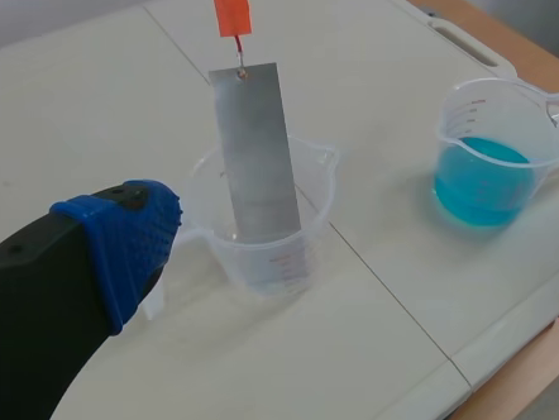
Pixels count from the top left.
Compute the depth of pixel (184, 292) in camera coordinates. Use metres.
Somewhere near 0.370 m.

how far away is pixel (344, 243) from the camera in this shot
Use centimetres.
The camera is 38.5 cm from pixel (344, 243).

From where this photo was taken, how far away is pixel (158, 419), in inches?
That's 12.5 in.

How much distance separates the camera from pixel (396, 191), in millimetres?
Around 413 mm.

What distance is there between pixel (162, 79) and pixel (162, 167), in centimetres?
About 12.2 cm.

